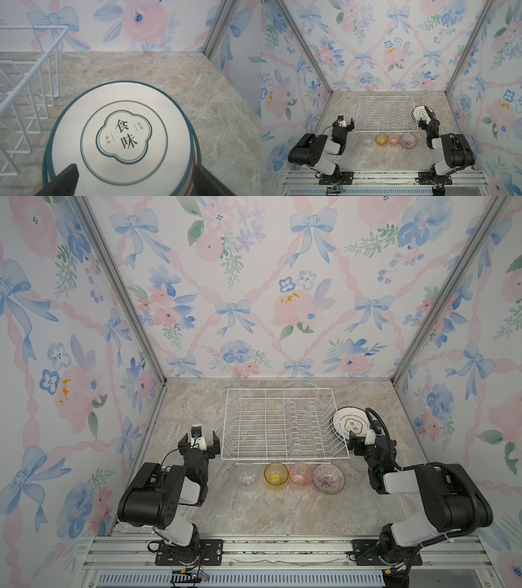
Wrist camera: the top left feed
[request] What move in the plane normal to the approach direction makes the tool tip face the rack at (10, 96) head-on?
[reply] left: 9.4cm; up: 5.0cm
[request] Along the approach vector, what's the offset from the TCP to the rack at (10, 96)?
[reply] 2.3cm
